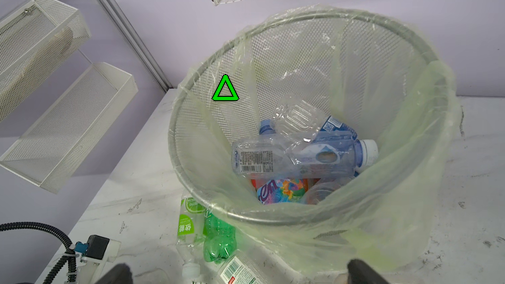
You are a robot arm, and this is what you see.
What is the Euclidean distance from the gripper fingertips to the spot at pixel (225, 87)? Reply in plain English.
The gap from the gripper tips to the spot at pixel (225, 87) is around 271 millimetres.
